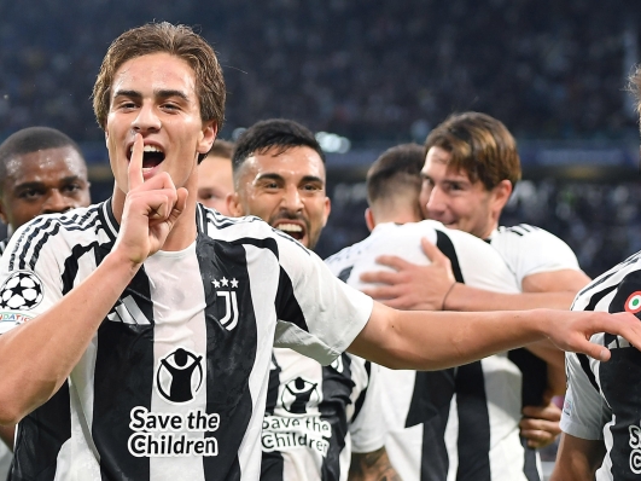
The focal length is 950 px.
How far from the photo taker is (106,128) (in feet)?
9.31

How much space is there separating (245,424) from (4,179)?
2.23 meters

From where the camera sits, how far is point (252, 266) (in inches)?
115

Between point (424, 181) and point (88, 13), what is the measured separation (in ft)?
79.8

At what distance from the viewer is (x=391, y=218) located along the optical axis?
16.0 ft

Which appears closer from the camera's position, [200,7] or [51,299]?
[51,299]

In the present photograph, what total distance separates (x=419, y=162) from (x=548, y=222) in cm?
1637

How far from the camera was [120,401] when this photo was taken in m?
2.67

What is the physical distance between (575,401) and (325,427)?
99cm

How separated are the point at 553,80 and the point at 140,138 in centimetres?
2177

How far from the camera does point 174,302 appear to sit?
2.80 meters

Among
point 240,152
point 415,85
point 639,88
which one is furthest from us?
point 415,85

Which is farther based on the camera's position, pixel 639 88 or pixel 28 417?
pixel 639 88

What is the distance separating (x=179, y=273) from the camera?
9.33 feet

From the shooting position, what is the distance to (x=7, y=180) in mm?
4437

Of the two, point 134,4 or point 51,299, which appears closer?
point 51,299

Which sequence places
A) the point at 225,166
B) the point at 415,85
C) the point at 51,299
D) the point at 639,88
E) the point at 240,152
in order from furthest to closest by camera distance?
the point at 415,85, the point at 225,166, the point at 240,152, the point at 639,88, the point at 51,299

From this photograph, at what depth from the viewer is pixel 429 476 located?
3.93 meters

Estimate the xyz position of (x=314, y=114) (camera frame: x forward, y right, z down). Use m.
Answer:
(23.48, -0.15, -3.11)

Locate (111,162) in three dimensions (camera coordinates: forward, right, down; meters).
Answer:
(2.71, -0.59, -0.22)

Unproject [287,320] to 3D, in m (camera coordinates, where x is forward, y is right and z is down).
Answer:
(3.00, -0.10, 0.25)

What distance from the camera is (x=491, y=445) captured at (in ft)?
13.1

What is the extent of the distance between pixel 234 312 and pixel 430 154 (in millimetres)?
2173
